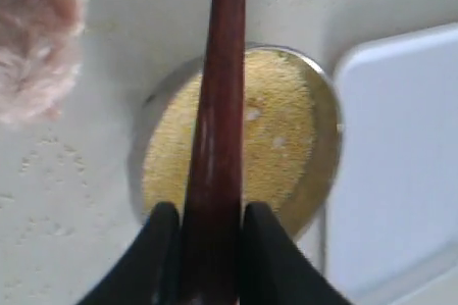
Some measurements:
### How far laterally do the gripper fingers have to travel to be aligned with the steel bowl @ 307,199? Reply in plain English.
The left-right offset of the steel bowl @ 307,199 with respect to the end effector is 6.4cm right.

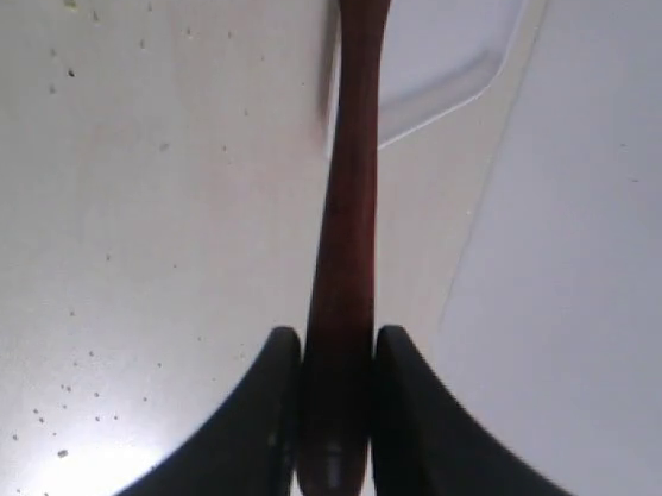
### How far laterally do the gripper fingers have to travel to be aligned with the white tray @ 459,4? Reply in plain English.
The left-right offset of the white tray @ 459,4 with respect to the end effector is 7.9cm right.

